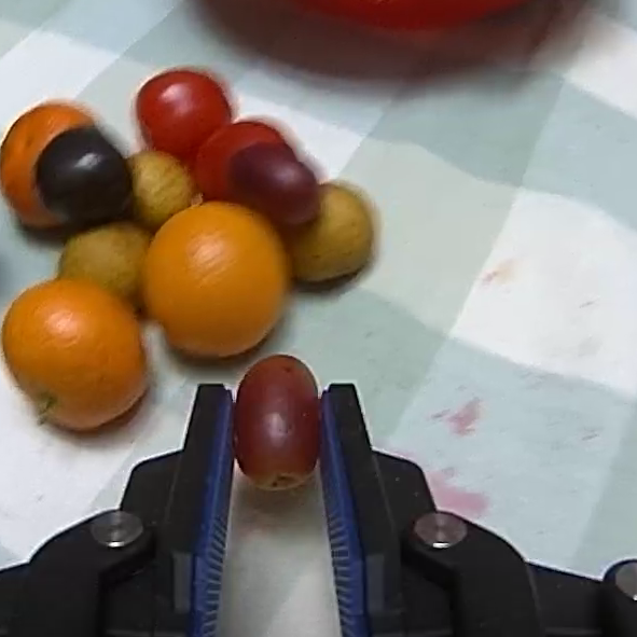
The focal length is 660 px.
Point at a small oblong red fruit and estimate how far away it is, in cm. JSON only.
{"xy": [276, 421], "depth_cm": 11.2}
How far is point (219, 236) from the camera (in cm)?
15.4
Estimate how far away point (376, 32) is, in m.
0.243
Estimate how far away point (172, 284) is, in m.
0.152
